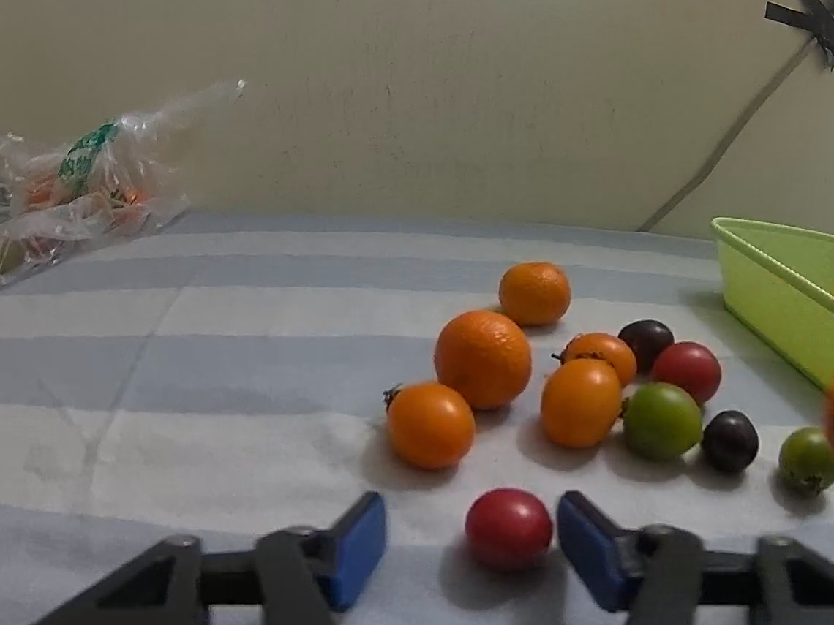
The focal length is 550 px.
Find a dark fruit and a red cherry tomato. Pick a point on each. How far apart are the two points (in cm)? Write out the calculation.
Dark fruit: at (729, 438), depth ≈ 19.5 cm
Red cherry tomato: at (510, 523), depth ≈ 14.6 cm
Offset across the image ≈ 8.9 cm
Depth offset = 19.5 − 14.6 = 4.9 cm
Distance = √(offset across the image² + depth offset²) = √(8.9² + 4.9²) = 10.2 cm
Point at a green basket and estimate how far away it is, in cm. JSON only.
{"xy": [782, 273], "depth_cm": 25.8}
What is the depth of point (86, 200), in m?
0.319
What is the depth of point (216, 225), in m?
0.397
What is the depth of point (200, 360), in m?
0.229
